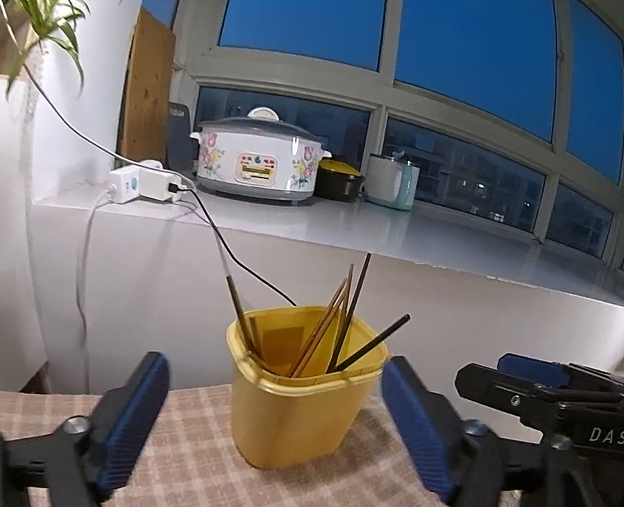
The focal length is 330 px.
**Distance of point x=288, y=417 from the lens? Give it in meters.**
Point x=288, y=417 is at a depth of 0.257 m.

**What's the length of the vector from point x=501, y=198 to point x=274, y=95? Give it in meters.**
As the crow flies, point x=501, y=198 to point x=274, y=95 is 1.037 m.

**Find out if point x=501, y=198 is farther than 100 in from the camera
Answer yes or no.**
No.

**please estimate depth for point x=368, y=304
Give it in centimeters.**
Seen from the camera, point x=368, y=304 lies at a depth of 48.4 cm.

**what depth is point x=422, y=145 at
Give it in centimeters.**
The distance between the lens and point x=422, y=145 is 120.7 cm.

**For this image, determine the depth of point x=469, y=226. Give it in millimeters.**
The range from the camera to point x=469, y=226 is 1277 mm.

